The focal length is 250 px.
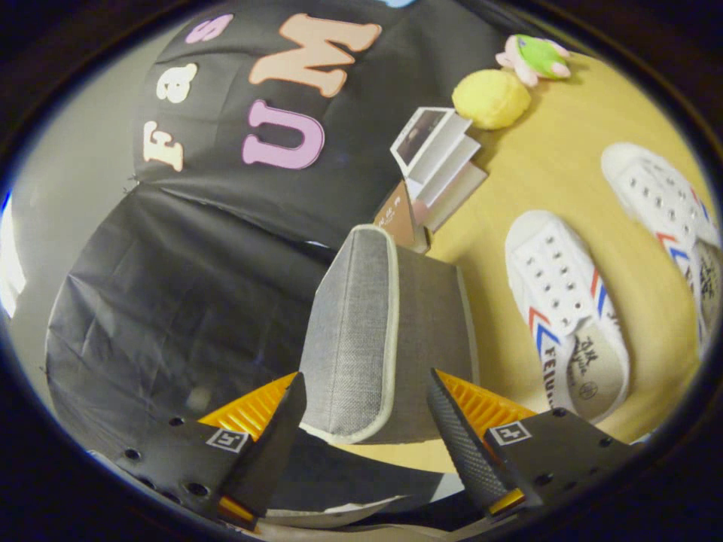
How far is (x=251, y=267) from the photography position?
3.322 feet

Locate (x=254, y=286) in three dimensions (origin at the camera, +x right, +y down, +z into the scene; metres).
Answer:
(-0.448, 0.070, 0.962)

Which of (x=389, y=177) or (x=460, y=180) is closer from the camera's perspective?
(x=460, y=180)

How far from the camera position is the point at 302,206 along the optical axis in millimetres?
1028

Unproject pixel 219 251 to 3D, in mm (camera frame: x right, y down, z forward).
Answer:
(-631, -107, 970)

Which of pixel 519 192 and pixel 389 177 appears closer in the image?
pixel 519 192

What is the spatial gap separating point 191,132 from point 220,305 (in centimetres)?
86.3

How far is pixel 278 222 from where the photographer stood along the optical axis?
111.1 cm

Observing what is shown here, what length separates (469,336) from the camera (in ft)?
0.89

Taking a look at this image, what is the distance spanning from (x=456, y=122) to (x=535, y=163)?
0.15 metres

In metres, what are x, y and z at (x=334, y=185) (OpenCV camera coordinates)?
(-0.110, -0.391, 0.929)

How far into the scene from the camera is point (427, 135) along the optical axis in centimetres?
37.3

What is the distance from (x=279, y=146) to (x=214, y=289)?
0.69 m

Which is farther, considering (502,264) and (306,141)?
(306,141)

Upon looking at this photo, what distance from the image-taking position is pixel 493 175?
1.131 feet

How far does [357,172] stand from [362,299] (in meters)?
0.79

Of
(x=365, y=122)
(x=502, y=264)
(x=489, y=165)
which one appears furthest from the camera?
(x=365, y=122)

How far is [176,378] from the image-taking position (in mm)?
622

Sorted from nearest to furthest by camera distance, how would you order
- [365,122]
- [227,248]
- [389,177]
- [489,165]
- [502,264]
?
[502,264]
[489,165]
[365,122]
[389,177]
[227,248]

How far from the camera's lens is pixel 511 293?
25.5cm

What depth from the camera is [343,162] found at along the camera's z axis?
0.84m

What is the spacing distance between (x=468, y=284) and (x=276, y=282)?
869mm

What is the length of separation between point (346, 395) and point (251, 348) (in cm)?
80.1
